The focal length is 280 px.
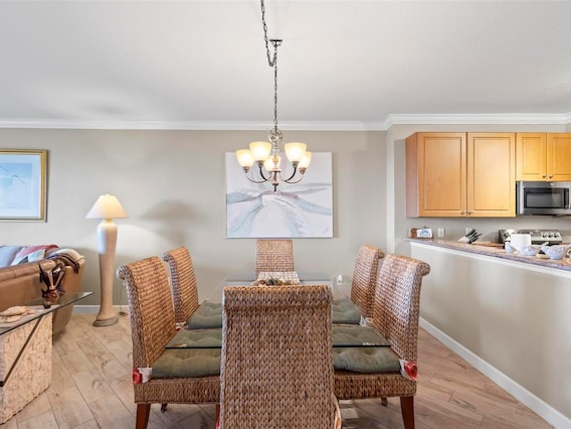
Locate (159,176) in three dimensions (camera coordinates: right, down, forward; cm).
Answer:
(-164, -49, 368)

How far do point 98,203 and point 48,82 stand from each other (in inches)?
48.9

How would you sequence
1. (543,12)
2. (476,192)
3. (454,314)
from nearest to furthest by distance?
(543,12) → (454,314) → (476,192)

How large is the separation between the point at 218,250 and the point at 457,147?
3.14 metres

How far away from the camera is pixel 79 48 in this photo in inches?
83.1

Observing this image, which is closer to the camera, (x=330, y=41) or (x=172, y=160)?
(x=330, y=41)

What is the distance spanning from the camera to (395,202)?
139 inches

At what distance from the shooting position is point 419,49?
2108 mm

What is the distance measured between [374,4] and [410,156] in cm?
207

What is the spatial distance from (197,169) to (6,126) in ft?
8.08

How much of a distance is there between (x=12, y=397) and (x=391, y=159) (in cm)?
402

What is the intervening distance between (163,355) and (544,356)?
227 cm

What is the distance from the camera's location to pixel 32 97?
2.94 meters

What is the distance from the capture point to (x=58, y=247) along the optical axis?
3.58 m

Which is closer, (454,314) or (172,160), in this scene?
(454,314)

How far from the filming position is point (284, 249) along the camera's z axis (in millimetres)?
2858

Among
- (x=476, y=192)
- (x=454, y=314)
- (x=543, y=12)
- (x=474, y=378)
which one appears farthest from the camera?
(x=476, y=192)

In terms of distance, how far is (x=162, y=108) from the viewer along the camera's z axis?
323 cm

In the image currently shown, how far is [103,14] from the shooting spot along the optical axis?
5.79 ft

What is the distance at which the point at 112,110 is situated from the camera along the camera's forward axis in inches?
129

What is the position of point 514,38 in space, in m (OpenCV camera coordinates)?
(1.61, -1.24, 1.99)

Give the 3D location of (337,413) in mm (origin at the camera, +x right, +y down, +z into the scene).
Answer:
(200, 768, 1096)

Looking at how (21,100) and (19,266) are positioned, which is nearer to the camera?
(19,266)
